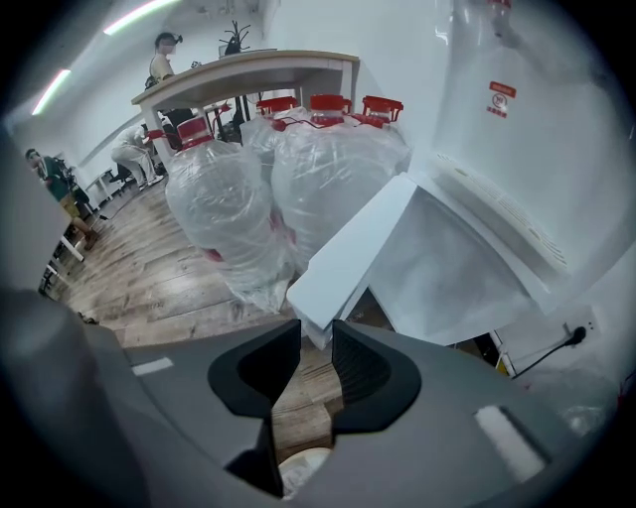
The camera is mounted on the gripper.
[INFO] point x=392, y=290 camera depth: 0.388 m.
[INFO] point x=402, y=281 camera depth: 0.335 m.
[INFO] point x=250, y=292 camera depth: 0.492 m.
